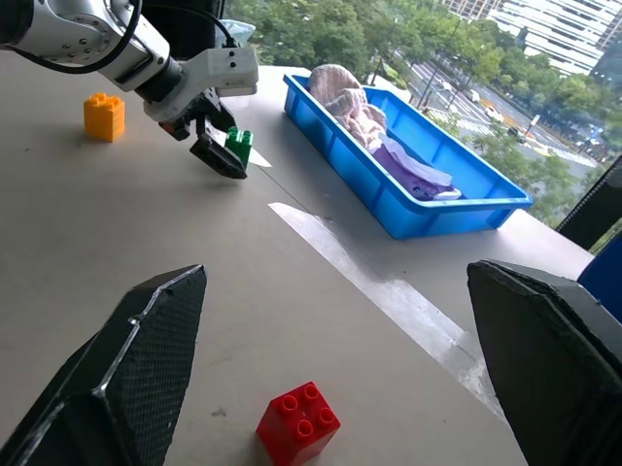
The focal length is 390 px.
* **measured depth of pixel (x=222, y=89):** 38.9 centimetres.
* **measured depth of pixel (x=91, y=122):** 41.0 centimetres.
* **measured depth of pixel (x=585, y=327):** 6.4 centimetres.
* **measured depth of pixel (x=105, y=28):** 29.1 centimetres.
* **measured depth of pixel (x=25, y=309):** 24.3 centimetres.
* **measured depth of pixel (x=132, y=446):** 6.3 centimetres.
